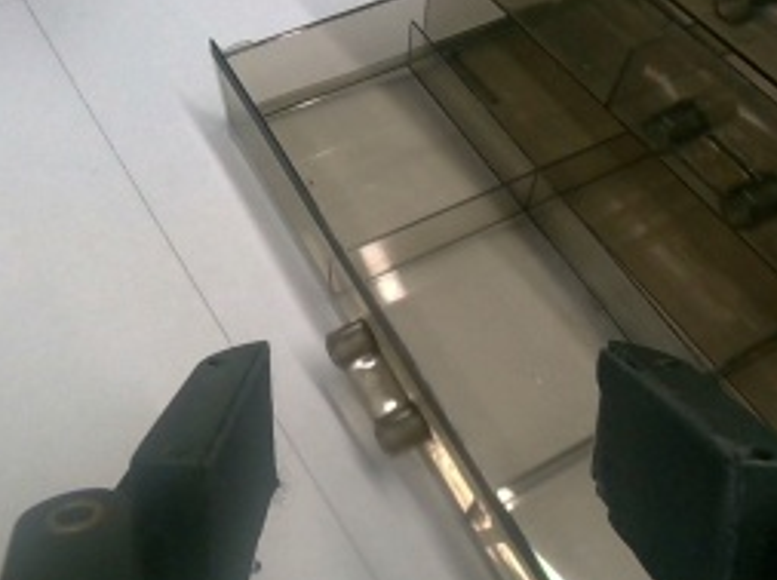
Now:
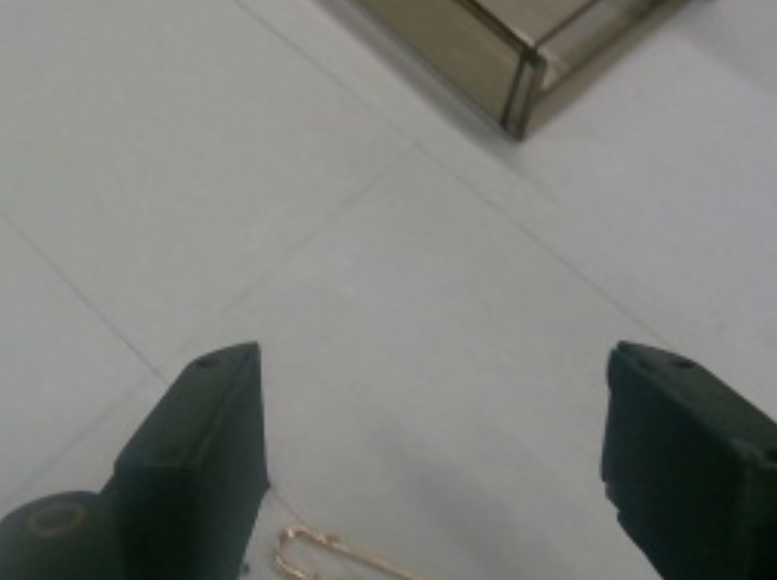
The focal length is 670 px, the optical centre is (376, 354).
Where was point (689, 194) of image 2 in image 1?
out of view
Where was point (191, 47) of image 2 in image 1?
out of view
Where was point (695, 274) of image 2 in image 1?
out of view
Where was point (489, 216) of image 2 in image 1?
out of view
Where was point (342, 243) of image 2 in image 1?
out of view
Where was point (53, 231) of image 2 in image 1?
out of view
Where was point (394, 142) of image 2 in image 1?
out of view
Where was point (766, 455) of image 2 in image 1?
on the gripper
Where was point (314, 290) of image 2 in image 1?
out of view
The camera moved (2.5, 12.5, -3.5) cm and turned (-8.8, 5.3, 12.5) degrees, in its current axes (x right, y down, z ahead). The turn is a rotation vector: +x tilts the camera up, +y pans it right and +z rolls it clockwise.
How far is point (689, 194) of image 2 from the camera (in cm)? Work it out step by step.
Match in image 1: out of view, so can't triangulate
Depth by eye ~ 18.1 cm
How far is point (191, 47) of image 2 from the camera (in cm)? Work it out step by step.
Match in image 1: out of view, so can't triangulate
Depth by eye ~ 19.2 cm
